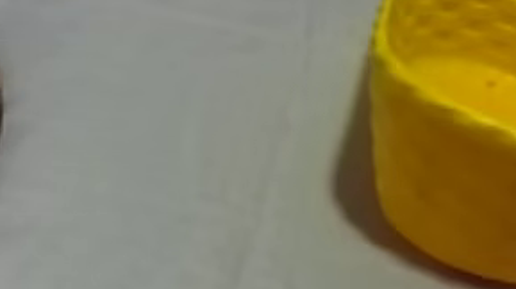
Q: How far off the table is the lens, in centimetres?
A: Approx. 26.7 cm
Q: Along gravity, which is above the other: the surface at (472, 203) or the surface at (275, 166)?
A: The surface at (472, 203)
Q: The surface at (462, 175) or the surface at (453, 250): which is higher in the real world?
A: The surface at (462, 175)
